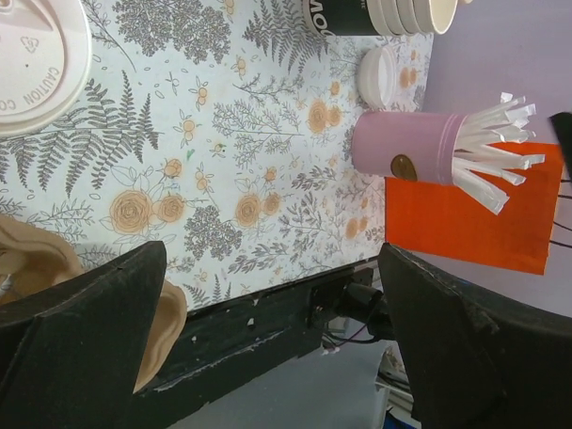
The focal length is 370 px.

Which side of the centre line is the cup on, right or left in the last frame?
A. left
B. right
B
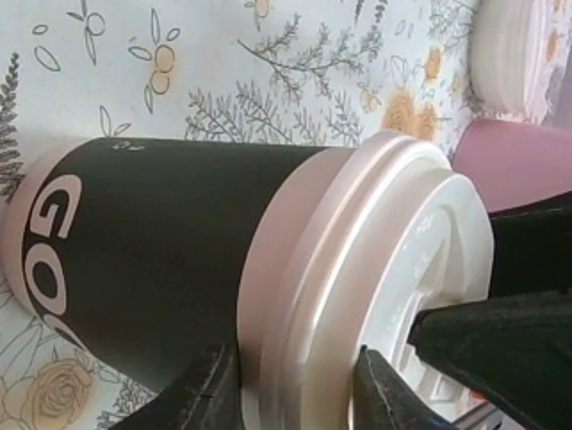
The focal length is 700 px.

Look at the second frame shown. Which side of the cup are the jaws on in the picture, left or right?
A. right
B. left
A
